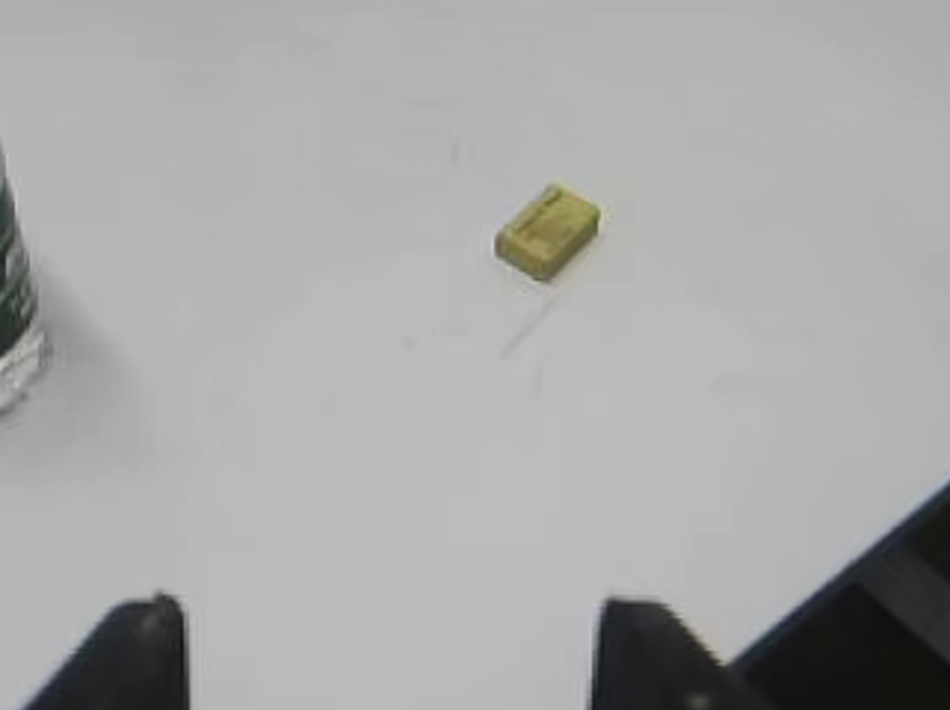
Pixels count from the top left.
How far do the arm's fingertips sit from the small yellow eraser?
37.8 cm
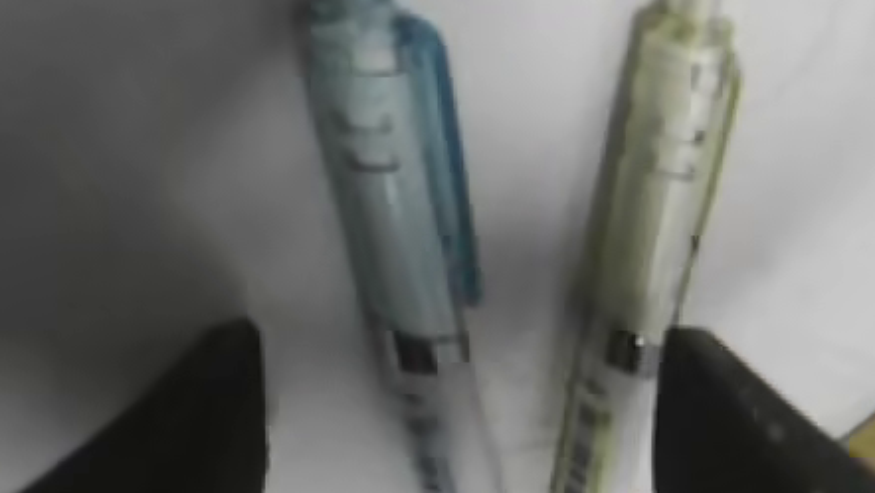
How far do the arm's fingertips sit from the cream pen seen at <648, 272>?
2.9 cm
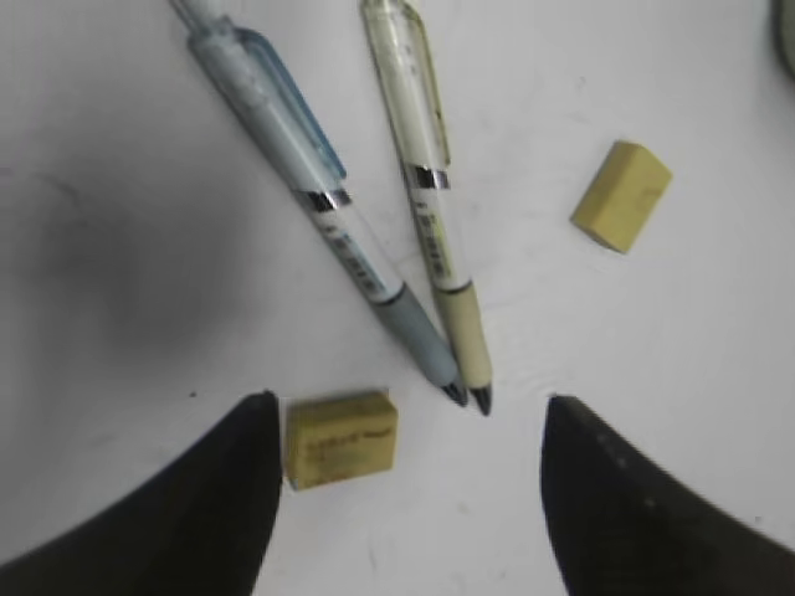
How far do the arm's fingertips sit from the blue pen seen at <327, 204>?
6.2 cm
